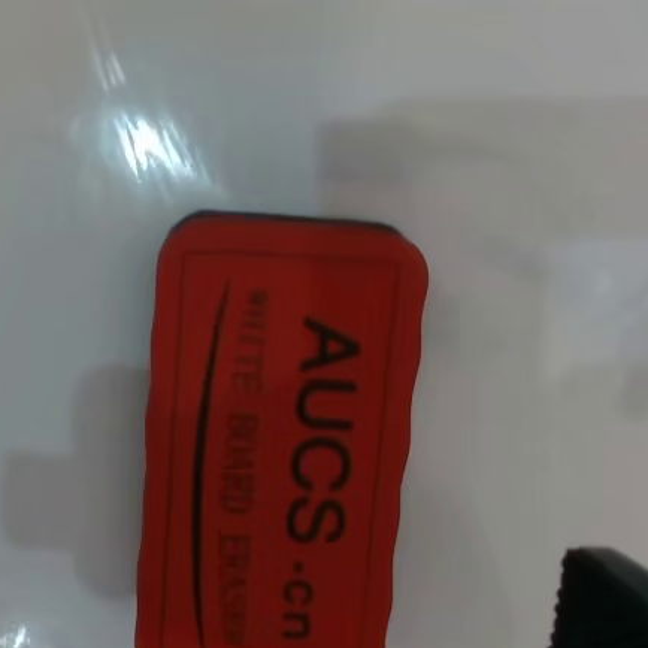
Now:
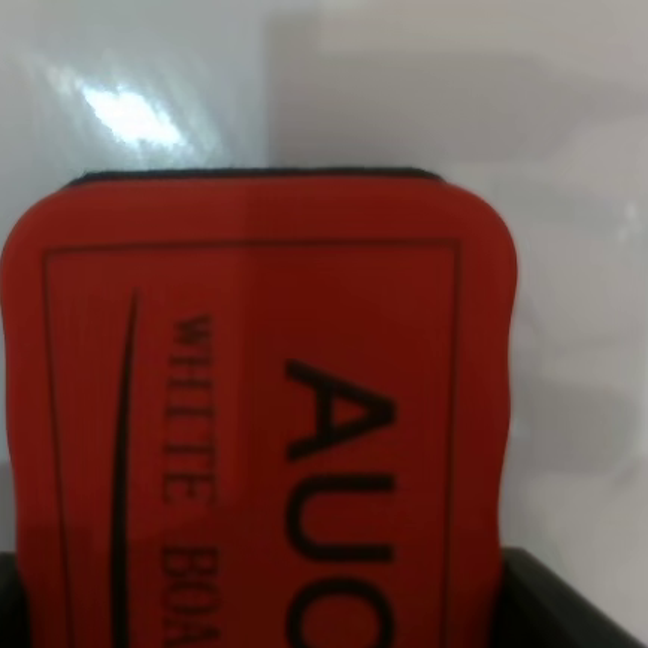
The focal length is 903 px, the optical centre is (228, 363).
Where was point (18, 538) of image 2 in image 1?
[148, 404]
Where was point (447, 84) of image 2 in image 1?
[404, 179]
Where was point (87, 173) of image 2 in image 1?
[200, 208]
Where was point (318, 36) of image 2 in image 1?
[336, 146]
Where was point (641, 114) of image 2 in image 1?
[509, 206]
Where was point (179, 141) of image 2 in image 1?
[253, 195]
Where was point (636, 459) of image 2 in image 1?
[496, 402]
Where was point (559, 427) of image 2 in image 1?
[453, 379]
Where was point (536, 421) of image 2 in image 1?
[440, 375]
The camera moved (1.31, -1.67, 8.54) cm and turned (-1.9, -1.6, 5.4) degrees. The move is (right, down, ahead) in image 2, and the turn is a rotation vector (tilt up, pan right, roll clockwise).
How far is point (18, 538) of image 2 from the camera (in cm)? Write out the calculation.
Same point in image 1: (148, 404)
Lens distortion: small
Corrected for the turn = (148, 404) rotated by (1.9, 1.6, -5.4) degrees = (176, 380)
Parallax in x = 176 - 18 = 158 px
Pixels from centre = 176 - 228 = -52 px
Depth = (focal length × move right - pixels from centre × move ahead) / parallax = (903 × 1.31 - (-52) × 8.54) / 158 = (1182.93 - (-444.08)) / 158 = 1627.01 / 158 = 10.3 cm
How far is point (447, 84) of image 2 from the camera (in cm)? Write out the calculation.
Same point in image 1: (404, 179)
Lens distortion: small
Corrected for the turn = (404, 179) rotated by (1.9, 1.6, -5.4) degrees = (412, 129)
Parallax in y = 129 - 84 = 45 px
Pixels from centre = 129 - 363 = -234 px
Depth = (focal length × move down - pixels from centre × move ahead) / parallax = (903 × (-1.67) - (-234) × 8.54) / 45 = (-1508.01 - (-1998.36)) / 45 = 490.35 / 45 = 10.9 cm
